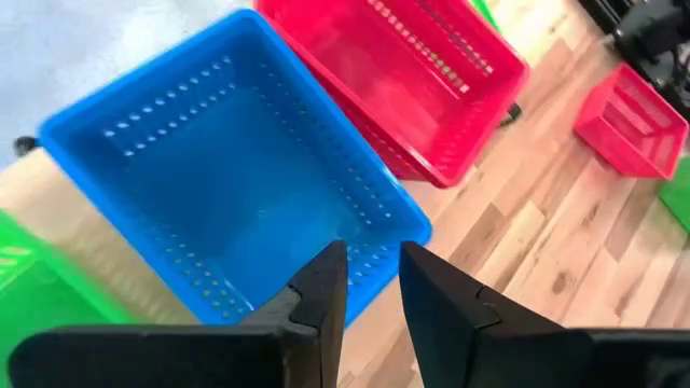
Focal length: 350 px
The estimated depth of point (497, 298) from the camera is 69 mm.
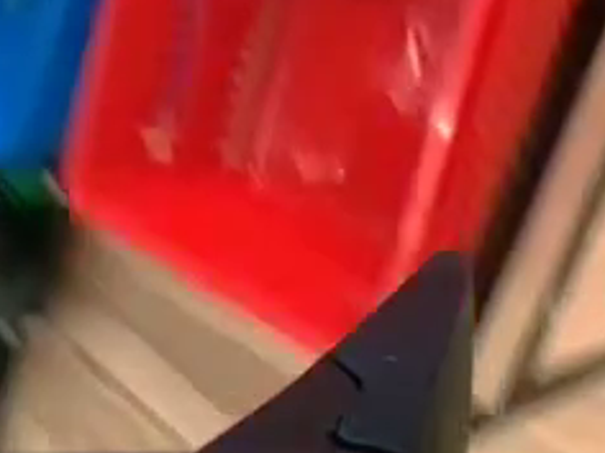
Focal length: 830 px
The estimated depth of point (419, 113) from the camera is 245 mm.
